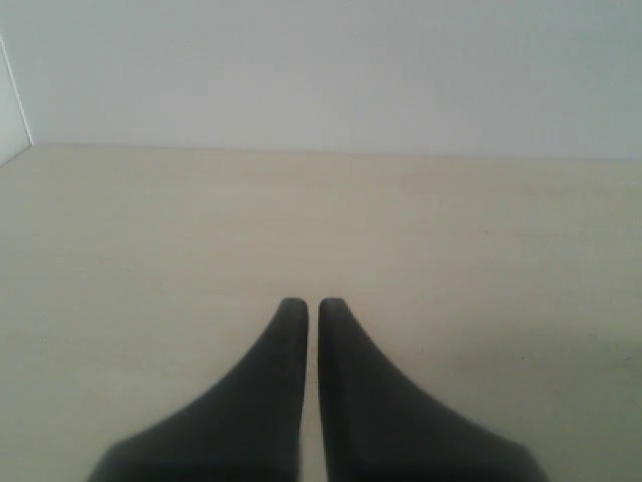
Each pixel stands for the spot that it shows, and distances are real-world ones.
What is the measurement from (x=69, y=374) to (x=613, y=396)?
38.0 centimetres

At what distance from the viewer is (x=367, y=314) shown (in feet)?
1.341

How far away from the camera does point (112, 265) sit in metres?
0.471

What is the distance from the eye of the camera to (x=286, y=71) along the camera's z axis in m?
0.634

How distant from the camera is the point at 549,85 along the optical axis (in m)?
0.626

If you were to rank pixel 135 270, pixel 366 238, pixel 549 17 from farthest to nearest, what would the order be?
pixel 549 17, pixel 366 238, pixel 135 270

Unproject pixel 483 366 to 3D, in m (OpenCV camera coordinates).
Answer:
(0.119, 0.107, 0.362)

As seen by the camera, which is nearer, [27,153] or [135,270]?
[135,270]

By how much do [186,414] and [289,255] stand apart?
1.369ft

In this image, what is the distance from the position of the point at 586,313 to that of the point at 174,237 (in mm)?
388

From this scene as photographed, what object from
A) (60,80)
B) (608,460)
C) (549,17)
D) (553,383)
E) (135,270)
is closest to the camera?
(608,460)

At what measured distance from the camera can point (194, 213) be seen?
55.4 centimetres

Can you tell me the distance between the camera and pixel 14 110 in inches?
26.81

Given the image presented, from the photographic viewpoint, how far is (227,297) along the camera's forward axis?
428 millimetres

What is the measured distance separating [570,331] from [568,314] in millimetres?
21

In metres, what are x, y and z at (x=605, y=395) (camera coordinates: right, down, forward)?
(0.195, 0.120, 0.339)

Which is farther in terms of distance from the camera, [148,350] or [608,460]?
[148,350]

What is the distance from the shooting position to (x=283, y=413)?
0.066m

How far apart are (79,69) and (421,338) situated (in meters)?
0.554

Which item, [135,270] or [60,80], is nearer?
[135,270]

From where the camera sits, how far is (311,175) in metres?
0.638

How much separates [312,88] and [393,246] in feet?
0.857

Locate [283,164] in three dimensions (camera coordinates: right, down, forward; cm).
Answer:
(-4.8, -7.4, 66.6)
